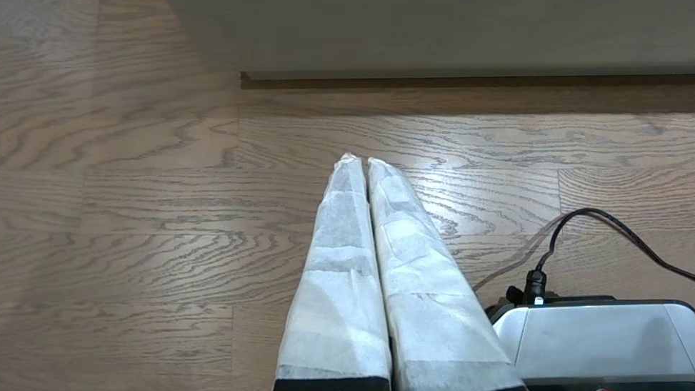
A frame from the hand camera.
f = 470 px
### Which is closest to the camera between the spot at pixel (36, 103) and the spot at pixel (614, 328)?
The spot at pixel (614, 328)

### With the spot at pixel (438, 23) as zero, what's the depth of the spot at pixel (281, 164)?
8.6 inches

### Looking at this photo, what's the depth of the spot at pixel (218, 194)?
35.1 inches

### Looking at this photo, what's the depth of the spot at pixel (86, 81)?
36.3 inches

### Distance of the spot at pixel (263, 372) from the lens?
33.1 inches

